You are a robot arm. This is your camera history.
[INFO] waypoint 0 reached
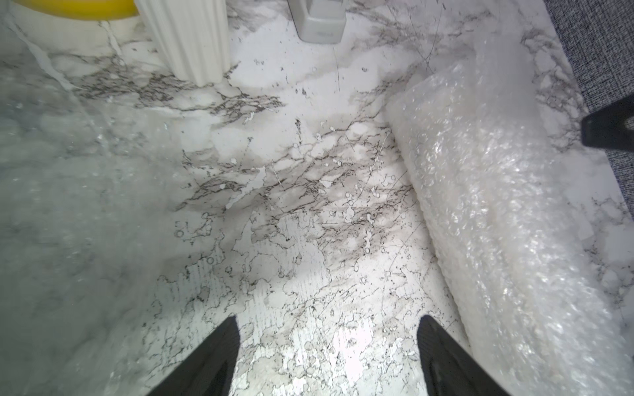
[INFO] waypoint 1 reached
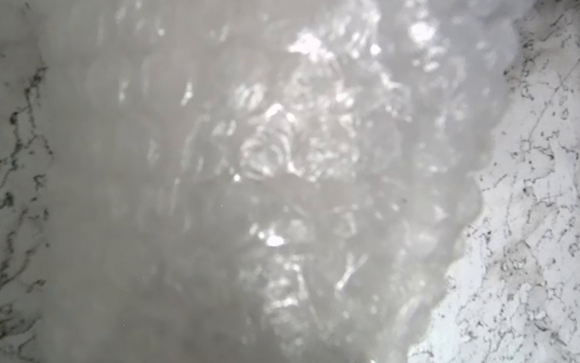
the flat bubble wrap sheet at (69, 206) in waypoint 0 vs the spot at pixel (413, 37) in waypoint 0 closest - the flat bubble wrap sheet at (69, 206) in waypoint 0
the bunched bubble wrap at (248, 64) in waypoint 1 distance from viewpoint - 6.5 cm
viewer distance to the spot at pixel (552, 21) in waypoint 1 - 20.4 cm
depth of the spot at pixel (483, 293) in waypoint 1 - 20.3 cm
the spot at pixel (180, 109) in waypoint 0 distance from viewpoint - 18.5 cm
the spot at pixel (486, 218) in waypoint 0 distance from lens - 17.2 cm
